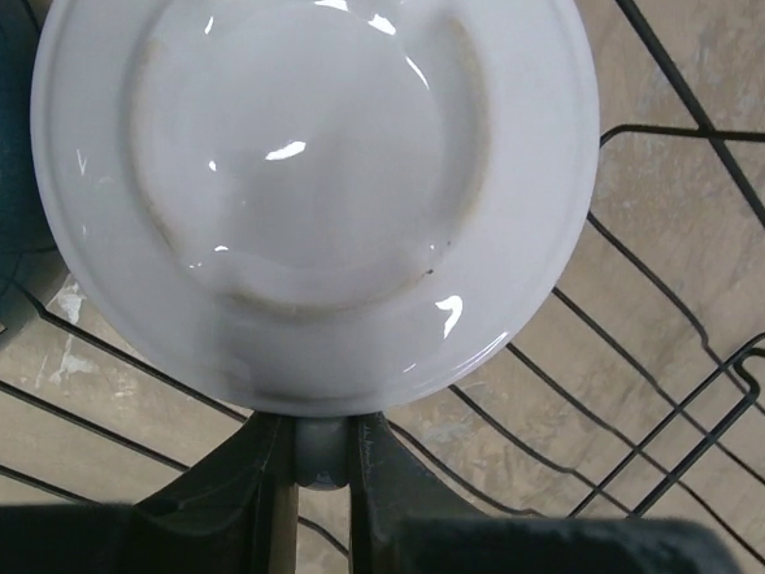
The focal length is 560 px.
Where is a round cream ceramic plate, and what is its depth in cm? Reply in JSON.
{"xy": [313, 149], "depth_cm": 9.9}
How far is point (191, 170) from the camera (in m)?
0.098
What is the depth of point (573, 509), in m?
0.293
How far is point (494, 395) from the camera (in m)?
0.249
